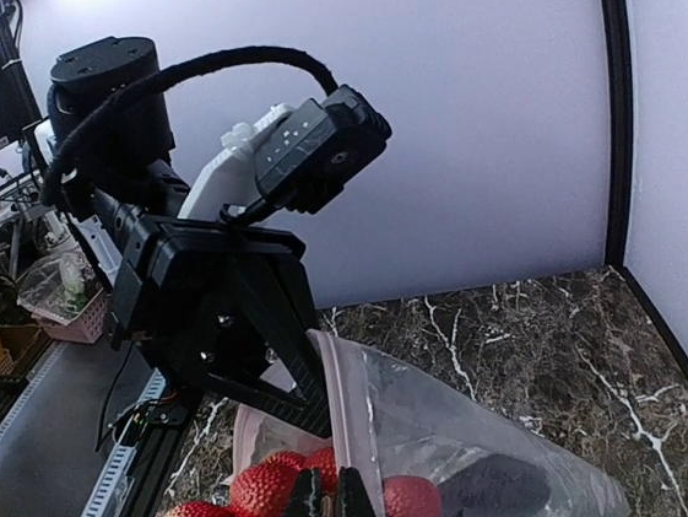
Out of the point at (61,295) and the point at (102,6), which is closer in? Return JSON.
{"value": "point at (102,6)"}
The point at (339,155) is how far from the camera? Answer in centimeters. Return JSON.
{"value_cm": 15.9}
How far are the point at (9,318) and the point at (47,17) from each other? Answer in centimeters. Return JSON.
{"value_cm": 320.6}
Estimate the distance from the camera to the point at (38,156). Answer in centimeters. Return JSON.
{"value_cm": 39.1}
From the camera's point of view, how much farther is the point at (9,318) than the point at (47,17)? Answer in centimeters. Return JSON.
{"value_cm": 212.6}
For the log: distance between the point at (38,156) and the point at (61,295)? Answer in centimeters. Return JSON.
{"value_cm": 55.9}
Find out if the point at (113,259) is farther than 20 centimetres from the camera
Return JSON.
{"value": true}
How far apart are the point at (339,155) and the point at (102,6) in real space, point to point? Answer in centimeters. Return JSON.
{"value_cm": 65.8}
